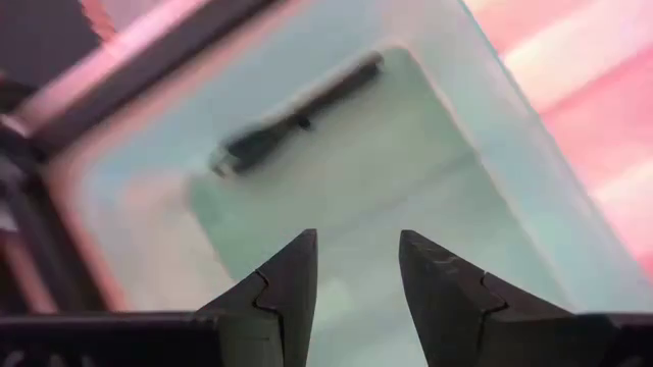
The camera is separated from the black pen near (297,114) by 19.1 cm.
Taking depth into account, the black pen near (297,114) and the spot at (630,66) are 17.5 cm apart.
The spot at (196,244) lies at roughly 20.9 cm from the camera.
